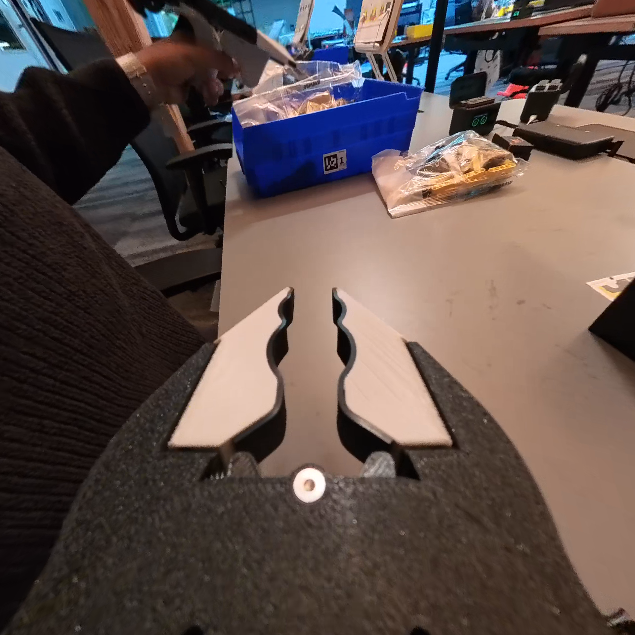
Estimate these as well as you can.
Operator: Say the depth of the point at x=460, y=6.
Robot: Around 3.599 m
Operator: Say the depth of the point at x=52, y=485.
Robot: Around 0.128 m
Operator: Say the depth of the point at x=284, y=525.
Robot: Around 0.047 m
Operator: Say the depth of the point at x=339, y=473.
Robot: Around 0.158 m
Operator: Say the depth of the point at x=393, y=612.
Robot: Around 0.038 m
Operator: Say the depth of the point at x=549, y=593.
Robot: Around 0.040 m
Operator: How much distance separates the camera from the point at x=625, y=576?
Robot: Around 0.117 m
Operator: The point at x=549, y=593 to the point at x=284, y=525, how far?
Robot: Around 0.041 m
